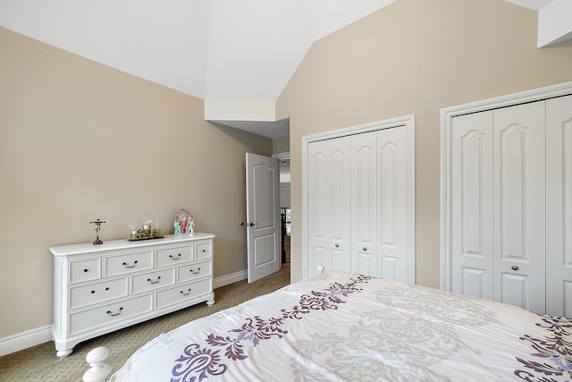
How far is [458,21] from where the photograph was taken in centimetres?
212

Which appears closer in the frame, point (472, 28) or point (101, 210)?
point (472, 28)

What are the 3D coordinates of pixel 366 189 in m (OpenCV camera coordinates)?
(0.86, -0.02, 2.65)

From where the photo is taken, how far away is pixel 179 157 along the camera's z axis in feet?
10.7

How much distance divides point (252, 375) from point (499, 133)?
7.77 feet

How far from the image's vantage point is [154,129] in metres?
3.03

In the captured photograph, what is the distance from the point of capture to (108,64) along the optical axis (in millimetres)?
2633

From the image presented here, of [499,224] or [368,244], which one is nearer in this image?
[499,224]

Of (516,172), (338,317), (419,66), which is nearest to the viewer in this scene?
(338,317)

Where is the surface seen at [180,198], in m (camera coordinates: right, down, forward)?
(-1.38, 0.09, 3.27)

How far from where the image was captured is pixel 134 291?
2410 millimetres

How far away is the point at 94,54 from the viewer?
2502 millimetres

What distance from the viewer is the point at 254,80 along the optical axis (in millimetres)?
3311

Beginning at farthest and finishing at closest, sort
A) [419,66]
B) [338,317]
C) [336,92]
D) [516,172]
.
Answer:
[336,92] → [419,66] → [516,172] → [338,317]

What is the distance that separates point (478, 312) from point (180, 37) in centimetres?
351

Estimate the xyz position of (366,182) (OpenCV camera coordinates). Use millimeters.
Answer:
(857, -85, 2646)

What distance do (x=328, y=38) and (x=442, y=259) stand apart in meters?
2.66

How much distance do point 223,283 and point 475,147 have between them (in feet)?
11.3

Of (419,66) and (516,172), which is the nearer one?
(516,172)

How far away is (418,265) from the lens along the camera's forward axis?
91.0 inches

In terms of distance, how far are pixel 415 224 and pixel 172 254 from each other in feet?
8.14

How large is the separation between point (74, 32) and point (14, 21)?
0.38 meters

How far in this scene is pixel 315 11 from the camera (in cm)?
282
